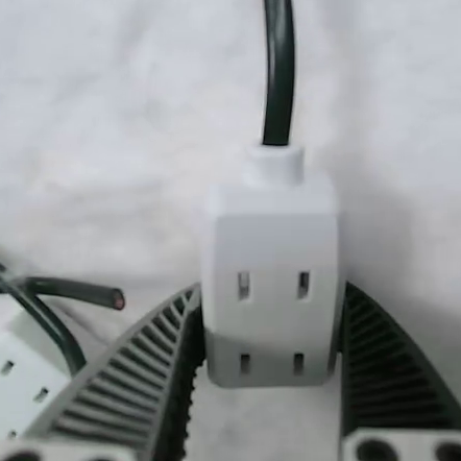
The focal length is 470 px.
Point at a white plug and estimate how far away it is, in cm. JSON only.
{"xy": [272, 283], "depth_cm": 10.3}
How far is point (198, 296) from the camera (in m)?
0.117
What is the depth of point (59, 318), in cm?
16.0
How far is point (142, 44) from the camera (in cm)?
12.6
